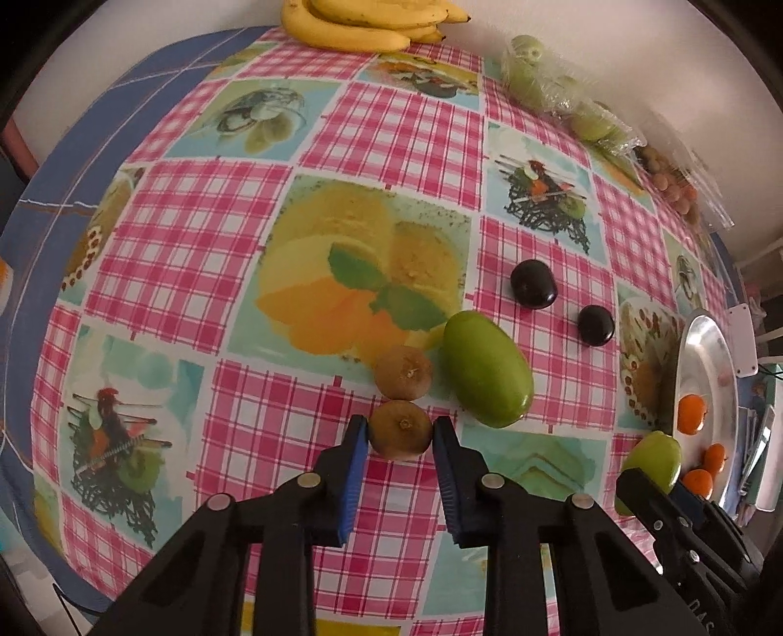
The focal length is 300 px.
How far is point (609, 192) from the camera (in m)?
0.218
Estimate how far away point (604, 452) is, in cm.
15.6
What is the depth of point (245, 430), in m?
0.123
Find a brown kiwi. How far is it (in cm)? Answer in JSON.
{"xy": [401, 427], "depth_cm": 11.5}
